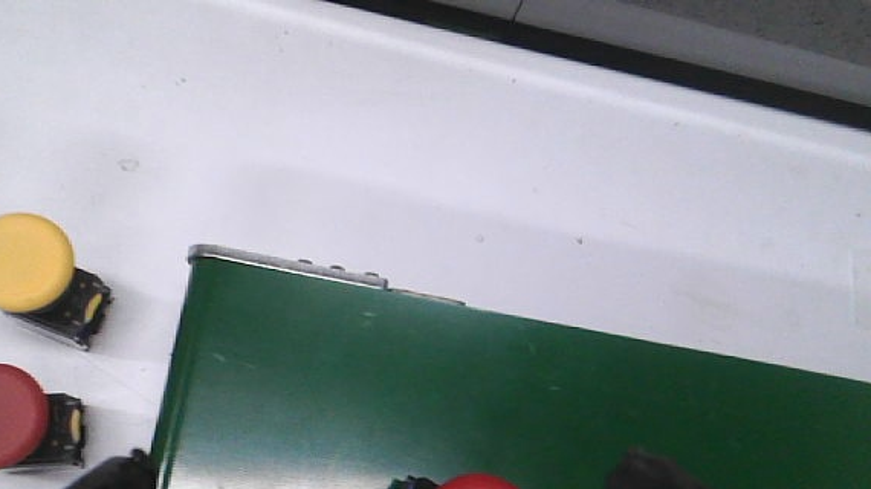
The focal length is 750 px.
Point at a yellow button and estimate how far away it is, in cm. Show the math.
Pixel: (22, 255)
Edge pixels: (19, 214), (19, 312)
Size in pixels = 312 - 214 = 98 px
Actual size: about 3.7 cm
Distance from the camera = focal length * actual size / size in pixels = 750 * 3.7 / 98 = 28.3 cm
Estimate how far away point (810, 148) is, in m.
0.437
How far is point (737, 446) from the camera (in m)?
0.309
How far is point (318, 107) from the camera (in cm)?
39.5
